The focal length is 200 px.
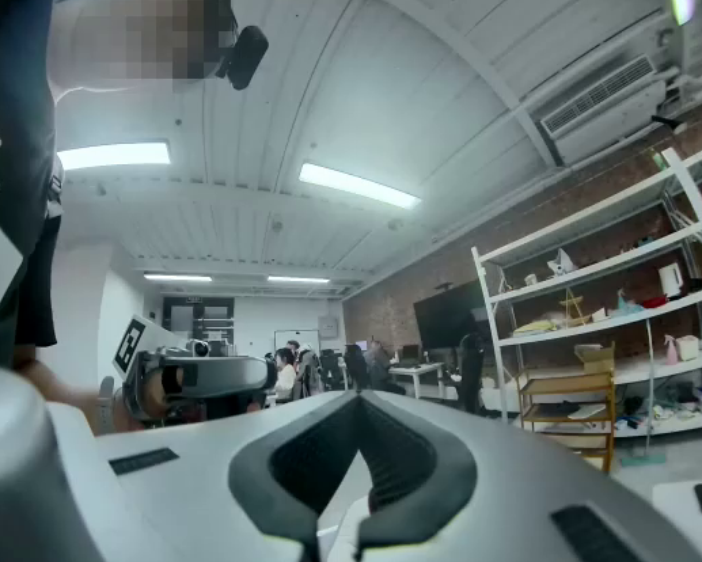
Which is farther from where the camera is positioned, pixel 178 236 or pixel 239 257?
pixel 239 257

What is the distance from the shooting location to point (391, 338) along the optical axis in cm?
396.0

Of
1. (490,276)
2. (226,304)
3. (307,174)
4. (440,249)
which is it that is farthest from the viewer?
(226,304)

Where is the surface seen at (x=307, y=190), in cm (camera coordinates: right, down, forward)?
(-49.9, -103.3, 223.7)

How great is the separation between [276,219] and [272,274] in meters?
1.463

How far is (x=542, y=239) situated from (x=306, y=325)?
4913mm

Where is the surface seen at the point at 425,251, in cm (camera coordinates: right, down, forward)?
(124.3, -49.8, 328.6)

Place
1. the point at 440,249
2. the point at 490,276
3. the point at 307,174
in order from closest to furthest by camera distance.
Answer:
the point at 307,174
the point at 490,276
the point at 440,249

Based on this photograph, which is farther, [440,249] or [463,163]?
[440,249]

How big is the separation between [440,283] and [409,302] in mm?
774

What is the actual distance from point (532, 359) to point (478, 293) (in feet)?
3.250

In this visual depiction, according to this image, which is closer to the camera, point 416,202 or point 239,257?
point 416,202

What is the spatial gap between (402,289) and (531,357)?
8.028 ft

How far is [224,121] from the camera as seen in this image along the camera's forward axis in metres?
1.317

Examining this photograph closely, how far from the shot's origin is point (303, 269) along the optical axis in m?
4.190

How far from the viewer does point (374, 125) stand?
4.962 feet

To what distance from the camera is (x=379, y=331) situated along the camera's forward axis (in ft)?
14.430

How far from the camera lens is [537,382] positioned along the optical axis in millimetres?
1137

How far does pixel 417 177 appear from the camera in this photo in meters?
2.101

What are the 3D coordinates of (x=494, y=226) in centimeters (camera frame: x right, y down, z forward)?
(183.3, -73.0, 225.5)

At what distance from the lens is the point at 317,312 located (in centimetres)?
533.6

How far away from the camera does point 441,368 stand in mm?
2676

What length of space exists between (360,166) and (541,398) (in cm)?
319.5
